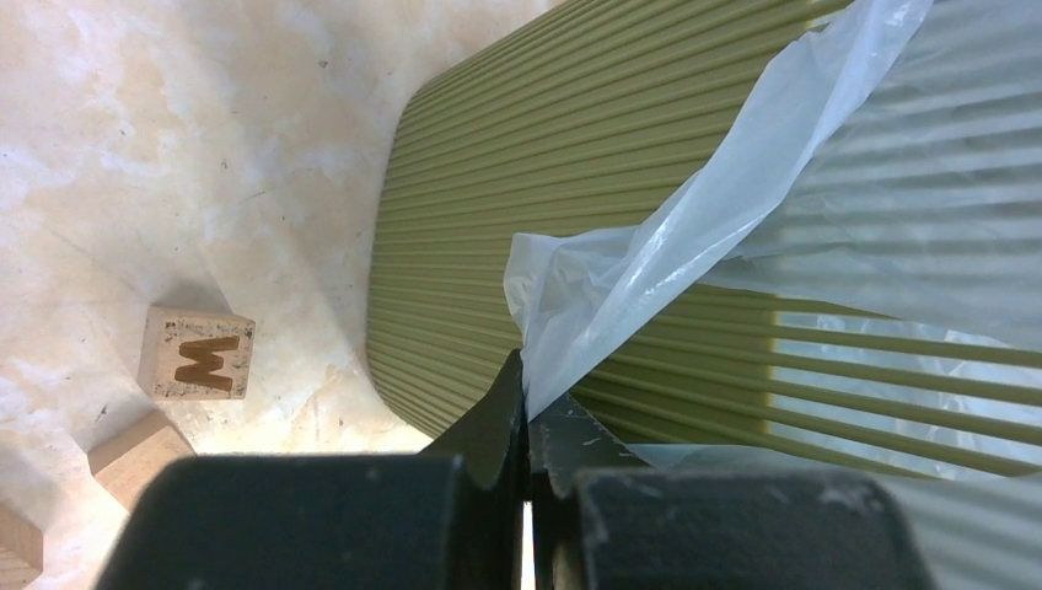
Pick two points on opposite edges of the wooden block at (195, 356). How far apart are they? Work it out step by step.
Real size ≈ 3.0 cm
Edge pixels: (191, 399), (200, 312)
Apparent size = √((200 − 191)² + (399 − 312)²) = 87 px
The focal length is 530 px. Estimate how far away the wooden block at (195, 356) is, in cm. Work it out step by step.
Depth = focal length × real size / apparent size = 530 × 3.0 / 87 = 18.3 cm
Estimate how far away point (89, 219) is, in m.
0.184
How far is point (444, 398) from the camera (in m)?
0.206
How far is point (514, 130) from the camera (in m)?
0.187
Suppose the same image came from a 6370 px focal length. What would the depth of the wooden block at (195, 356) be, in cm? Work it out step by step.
Depth = focal length × real size / apparent size = 6370 × 3.0 / 87 = 219.7 cm
